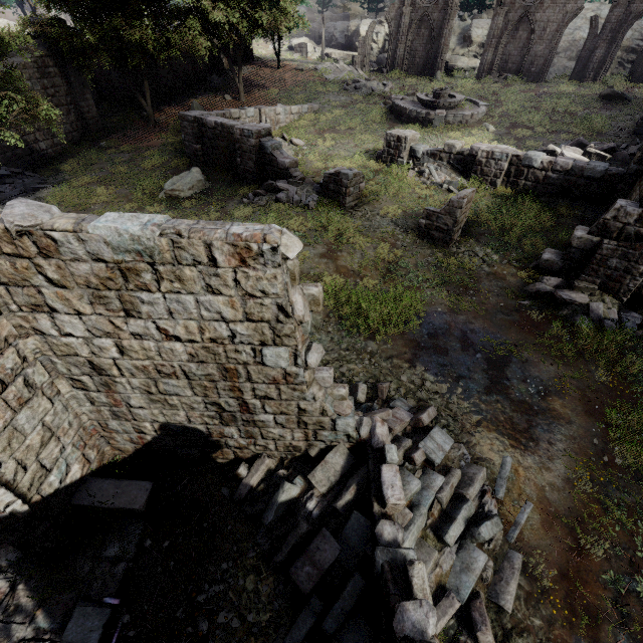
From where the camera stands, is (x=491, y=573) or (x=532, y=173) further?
(x=532, y=173)

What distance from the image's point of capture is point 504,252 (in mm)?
11484

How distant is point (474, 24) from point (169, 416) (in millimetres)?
53445

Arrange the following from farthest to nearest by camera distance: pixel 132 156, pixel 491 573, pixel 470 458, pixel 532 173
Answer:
pixel 132 156 > pixel 532 173 > pixel 470 458 > pixel 491 573

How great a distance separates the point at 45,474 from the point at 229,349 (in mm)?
3612

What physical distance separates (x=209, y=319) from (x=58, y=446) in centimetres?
361

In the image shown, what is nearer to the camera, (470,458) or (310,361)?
(310,361)

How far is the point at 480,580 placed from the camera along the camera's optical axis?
17.2 feet

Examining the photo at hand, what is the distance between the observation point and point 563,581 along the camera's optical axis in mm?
5227

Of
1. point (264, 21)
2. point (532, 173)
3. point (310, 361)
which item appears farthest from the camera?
point (264, 21)

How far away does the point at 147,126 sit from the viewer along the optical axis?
22953 mm

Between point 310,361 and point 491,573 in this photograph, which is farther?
point 491,573

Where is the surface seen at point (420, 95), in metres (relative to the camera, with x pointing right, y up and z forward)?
(6.64, 15.14, 21.58)

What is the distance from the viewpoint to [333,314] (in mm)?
9789

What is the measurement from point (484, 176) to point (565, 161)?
2870 mm

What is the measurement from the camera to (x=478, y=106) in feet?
71.5

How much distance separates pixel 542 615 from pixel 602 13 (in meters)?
52.2

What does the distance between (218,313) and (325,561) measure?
4.27 metres

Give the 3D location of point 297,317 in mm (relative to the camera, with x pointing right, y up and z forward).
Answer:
(-312, 46, 4246)

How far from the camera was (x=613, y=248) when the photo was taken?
29.6 feet

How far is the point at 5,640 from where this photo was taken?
4.73 metres

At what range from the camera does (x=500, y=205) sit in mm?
13547

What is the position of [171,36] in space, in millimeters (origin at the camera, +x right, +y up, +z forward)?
(-9322, 17677, 19953)
